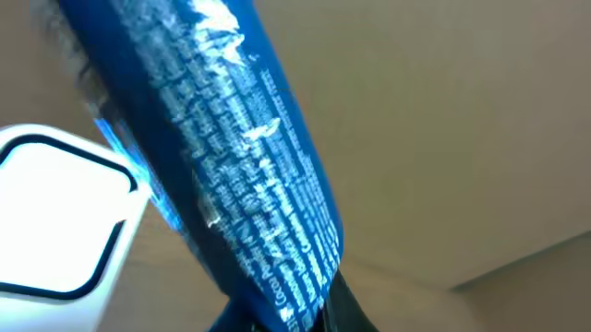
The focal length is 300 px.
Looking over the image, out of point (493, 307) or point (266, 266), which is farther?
point (493, 307)

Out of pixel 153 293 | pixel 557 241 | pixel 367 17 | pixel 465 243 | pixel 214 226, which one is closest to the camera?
pixel 214 226

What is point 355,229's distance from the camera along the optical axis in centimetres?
43.1

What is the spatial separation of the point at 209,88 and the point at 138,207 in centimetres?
16.7

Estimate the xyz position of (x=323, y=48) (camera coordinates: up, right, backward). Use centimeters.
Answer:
(9.2, 2.4, -23.7)

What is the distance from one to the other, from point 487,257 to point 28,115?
0.69 m

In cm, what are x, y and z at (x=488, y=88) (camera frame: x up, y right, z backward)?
(7.3, 18.9, -28.6)

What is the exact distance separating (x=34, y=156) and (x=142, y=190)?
0.06 m

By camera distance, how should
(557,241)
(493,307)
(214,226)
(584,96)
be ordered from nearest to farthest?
1. (214,226)
2. (584,96)
3. (557,241)
4. (493,307)

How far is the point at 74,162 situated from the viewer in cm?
18.2

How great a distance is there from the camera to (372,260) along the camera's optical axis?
483mm

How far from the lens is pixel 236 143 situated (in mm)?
61

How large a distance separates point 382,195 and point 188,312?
255 millimetres

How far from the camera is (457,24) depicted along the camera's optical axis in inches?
9.34

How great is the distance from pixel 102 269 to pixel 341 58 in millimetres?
223

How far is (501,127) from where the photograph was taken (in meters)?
0.33

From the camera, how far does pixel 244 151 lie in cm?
6.2

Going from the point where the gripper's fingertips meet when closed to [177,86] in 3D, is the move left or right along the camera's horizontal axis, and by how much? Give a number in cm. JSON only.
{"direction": "left", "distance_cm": 2.2}

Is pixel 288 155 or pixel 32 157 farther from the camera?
pixel 32 157

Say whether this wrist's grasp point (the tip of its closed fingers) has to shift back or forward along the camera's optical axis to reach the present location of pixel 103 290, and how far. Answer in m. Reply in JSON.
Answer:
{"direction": "forward", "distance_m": 0.074}

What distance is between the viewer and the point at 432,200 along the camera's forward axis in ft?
1.33

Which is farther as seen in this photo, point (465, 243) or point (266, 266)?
point (465, 243)

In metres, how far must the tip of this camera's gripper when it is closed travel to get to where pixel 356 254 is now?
0.40

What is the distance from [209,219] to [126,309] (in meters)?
0.23

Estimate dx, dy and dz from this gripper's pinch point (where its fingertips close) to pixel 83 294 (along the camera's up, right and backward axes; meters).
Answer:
(-0.036, -0.114, -0.068)

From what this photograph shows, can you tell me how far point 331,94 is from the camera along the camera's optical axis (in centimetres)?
26.7

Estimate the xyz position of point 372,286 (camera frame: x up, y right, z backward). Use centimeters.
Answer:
(-17.9, 11.7, -43.9)
